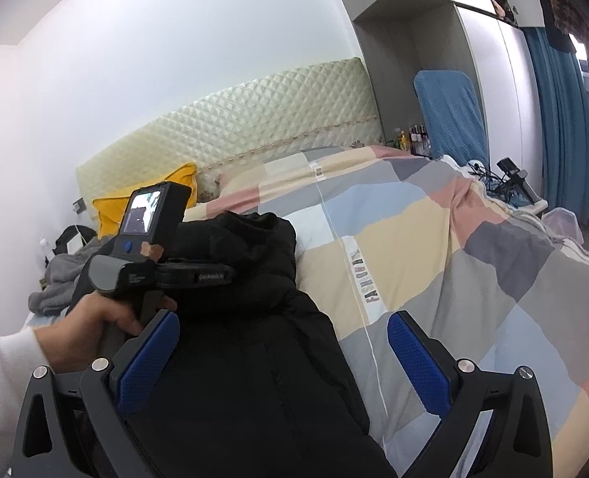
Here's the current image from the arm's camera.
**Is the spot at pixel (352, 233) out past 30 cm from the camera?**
yes

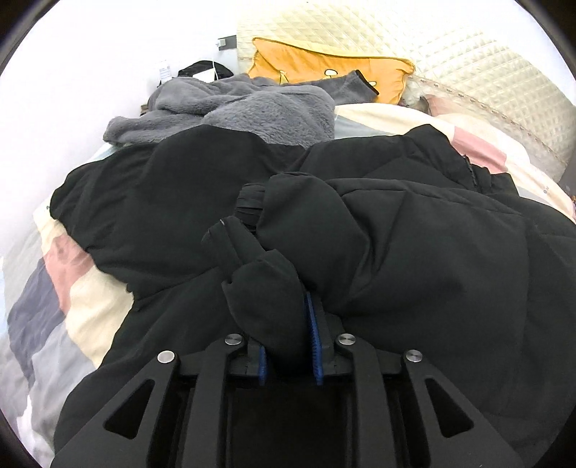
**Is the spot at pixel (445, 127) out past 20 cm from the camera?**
yes

